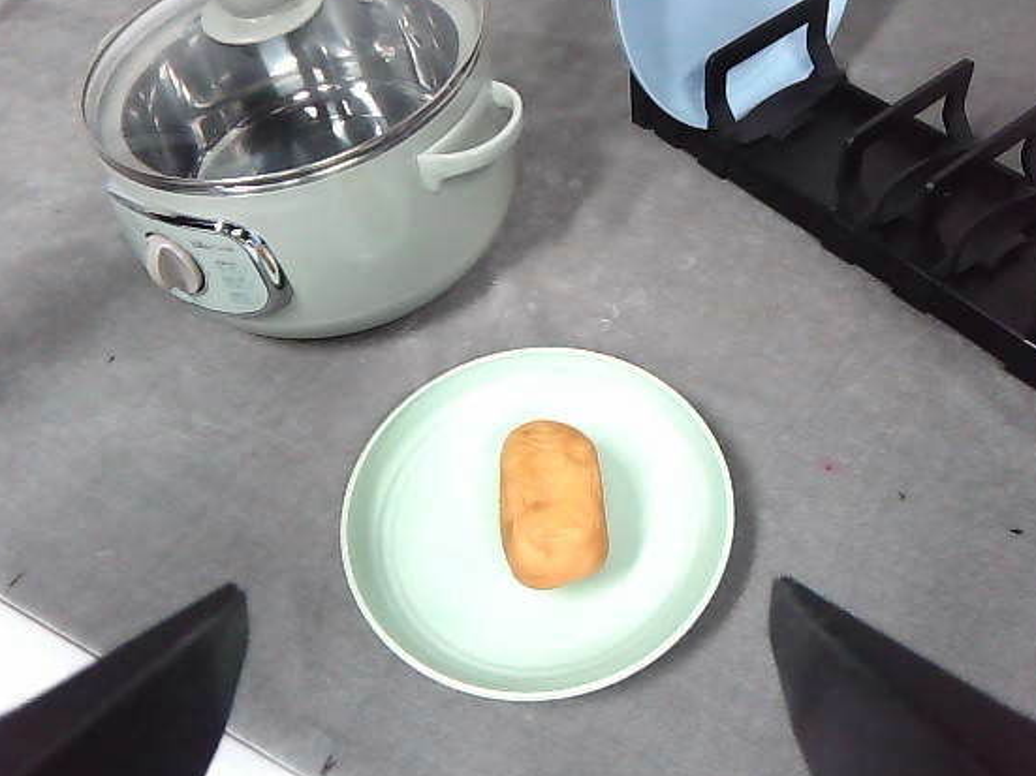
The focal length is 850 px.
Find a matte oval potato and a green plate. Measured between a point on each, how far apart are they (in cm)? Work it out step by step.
Matte oval potato: at (553, 502), depth ≈ 39.7 cm
Green plate: at (437, 590), depth ≈ 43.0 cm
Difference in the image plane ≈ 7.5 cm
Depth difference = 43.0 - 39.7 = 3.3 cm
Total distance = sqrt(difference in the image plane^2 + depth difference^2) = sqrt(7.5^2 + 3.3^2) = 8.2 cm
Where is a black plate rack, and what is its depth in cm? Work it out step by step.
Position in the image: (879, 209)
Edges: (855, 262), (966, 97)
Size in pixels = sqrt((966 - 855)^2 + (262 - 97)^2) = 199 px
Actual size ≈ 12.7 cm
Distance from the camera = focal length * actual size / size in pixels = 850 * 12.7 / 199 = 54.2 cm
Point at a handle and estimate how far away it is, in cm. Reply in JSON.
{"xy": [440, 164], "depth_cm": 45.3}
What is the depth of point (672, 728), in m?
0.384
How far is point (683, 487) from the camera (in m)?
0.441
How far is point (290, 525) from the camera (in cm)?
47.2
